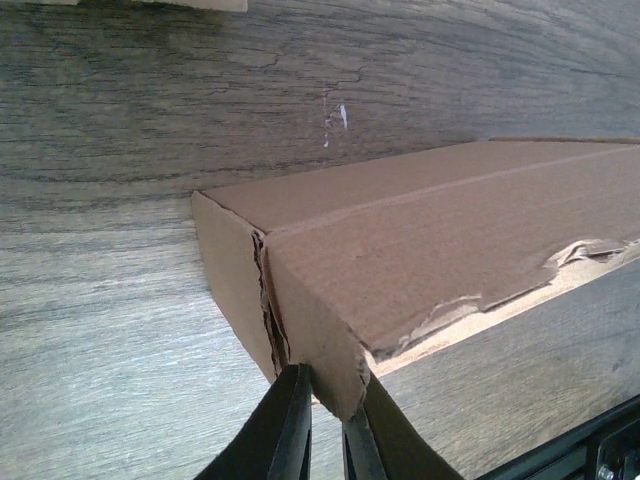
[request] How far left or right, up or down, and forward or back must the fingertips move to reach the cardboard seen at <338, 264> (centimetres)?
[reply] right by 0.3cm, up by 2.8cm, forward by 1.0cm
